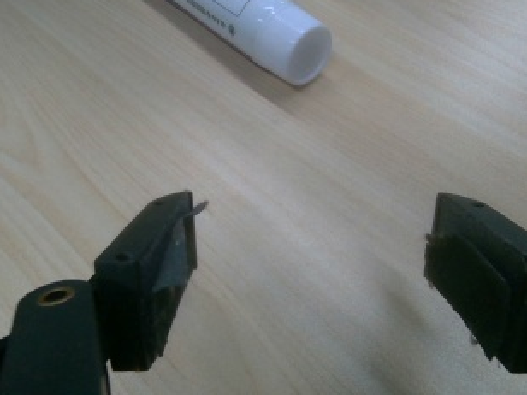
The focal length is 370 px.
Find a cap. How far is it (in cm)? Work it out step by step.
Pixel: (293, 45)
Edges: (263, 25), (323, 65)
Apparent size = √((323 - 263)² + (65 - 25)²) = 72 px
Real size ≈ 3.1 cm
Distance = focal length × real size / apparent size = 370 × 3.1 / 72 = 15.9 cm
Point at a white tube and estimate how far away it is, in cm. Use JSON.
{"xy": [252, 16], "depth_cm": 15.4}
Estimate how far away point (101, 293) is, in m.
0.06
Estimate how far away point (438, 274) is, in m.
0.09
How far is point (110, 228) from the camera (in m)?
0.14
